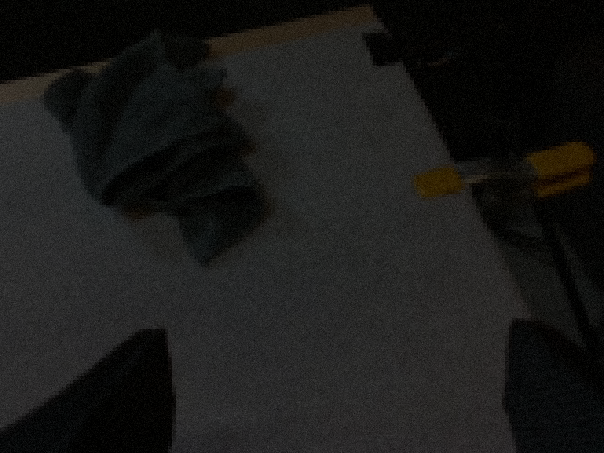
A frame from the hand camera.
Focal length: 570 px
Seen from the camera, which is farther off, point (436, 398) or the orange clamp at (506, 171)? orange clamp at (506, 171)
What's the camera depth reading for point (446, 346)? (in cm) 35.3
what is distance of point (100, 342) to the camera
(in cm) 39.6
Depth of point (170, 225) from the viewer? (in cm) 46.7
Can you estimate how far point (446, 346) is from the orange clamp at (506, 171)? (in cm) 17.8
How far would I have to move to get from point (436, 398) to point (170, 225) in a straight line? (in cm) 25.2
